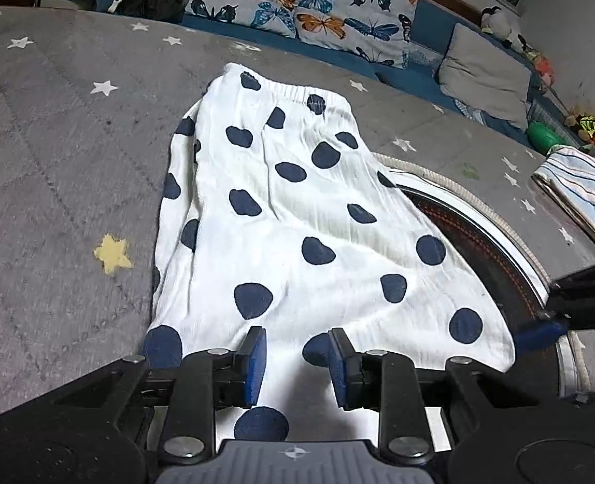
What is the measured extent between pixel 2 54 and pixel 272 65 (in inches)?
11.62

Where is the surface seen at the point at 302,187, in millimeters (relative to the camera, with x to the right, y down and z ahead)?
(3, -35, 249)

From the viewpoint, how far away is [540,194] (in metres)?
0.46

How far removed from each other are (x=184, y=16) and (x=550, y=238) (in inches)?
58.05

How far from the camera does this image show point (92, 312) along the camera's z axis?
0.16m

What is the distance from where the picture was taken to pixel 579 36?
5.735 ft

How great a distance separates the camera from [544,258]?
343 mm

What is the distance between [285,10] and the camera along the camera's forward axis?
57.81 inches

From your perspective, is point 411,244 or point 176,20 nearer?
point 411,244

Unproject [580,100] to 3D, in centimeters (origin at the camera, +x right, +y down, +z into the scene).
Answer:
(175.1, -87.1, 179.3)

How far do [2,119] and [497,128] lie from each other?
197.3 cm

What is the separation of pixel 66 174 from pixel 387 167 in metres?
0.26

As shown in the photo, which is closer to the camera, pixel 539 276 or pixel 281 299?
pixel 281 299

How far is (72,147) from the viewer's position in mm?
220

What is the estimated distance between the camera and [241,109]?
275 millimetres

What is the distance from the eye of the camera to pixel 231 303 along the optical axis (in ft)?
0.57

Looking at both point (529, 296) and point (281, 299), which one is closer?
point (281, 299)

